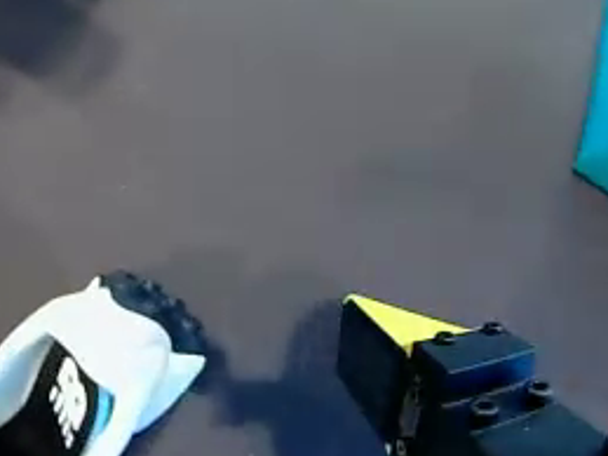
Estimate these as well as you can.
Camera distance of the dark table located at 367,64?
353 millimetres.
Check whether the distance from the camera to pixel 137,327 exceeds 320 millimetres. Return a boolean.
False
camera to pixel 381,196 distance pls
337 millimetres.
